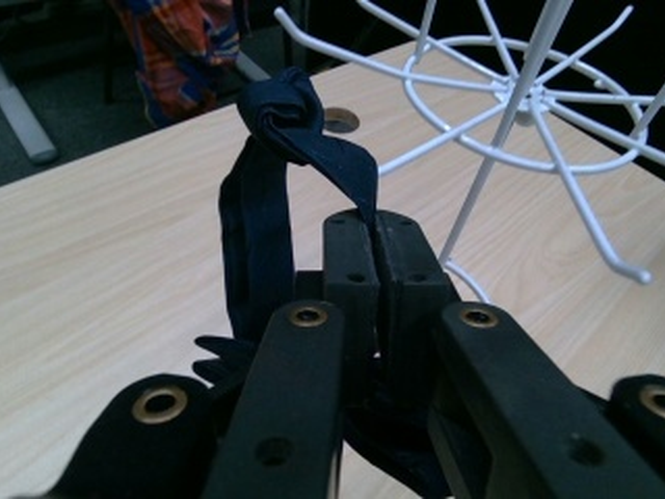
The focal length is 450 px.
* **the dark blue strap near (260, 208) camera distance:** 0.131 metres.
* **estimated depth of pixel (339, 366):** 0.066 metres.
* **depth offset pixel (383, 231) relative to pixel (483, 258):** -0.294 metres.
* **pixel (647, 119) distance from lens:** 0.186 metres.
